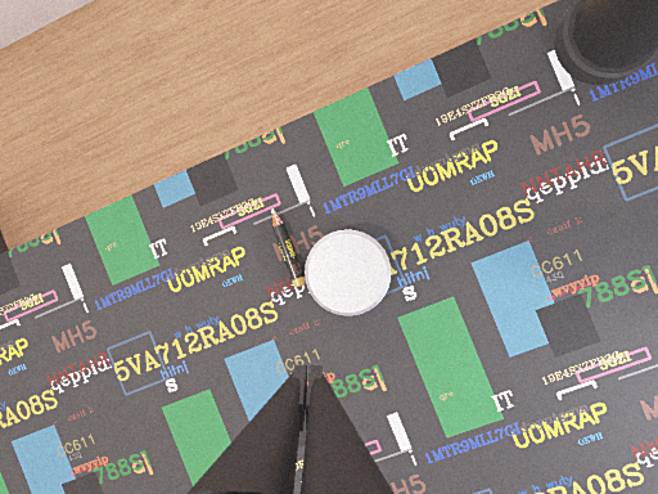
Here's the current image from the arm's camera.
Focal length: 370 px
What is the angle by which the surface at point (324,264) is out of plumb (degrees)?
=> 90°
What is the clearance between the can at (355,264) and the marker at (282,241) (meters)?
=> 0.005 metres
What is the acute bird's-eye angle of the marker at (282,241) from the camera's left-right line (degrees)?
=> 70°
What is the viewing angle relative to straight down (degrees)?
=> 6°
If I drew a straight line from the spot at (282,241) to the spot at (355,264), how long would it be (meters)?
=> 0.083 metres
